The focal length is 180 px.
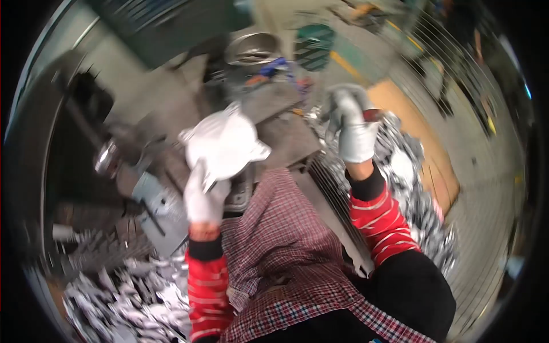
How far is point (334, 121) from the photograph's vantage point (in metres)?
0.246

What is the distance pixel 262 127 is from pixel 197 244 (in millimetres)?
581

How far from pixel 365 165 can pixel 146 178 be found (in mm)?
583

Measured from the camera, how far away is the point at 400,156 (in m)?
0.766

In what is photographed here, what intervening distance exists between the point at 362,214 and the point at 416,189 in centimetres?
82.0

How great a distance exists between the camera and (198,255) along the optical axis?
0.906 ft

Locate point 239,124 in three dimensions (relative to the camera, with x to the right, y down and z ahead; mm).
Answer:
(-63, -84, 332)

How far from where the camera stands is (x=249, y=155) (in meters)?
0.317

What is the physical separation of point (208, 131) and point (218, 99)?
0.121 metres

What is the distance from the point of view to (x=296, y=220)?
1.664ft

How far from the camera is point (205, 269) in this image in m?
0.275

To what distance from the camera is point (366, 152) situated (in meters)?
0.221

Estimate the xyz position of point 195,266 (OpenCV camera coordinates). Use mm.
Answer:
(-146, 189, 276)

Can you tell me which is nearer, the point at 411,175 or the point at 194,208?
the point at 194,208

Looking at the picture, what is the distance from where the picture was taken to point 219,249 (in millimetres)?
305

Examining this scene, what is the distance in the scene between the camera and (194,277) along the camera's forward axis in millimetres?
274

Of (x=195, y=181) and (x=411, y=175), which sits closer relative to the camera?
(x=195, y=181)

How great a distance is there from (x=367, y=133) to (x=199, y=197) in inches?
11.14

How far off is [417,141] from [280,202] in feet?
3.389

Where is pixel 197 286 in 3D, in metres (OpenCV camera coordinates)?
(-0.151, 0.240, 0.271)
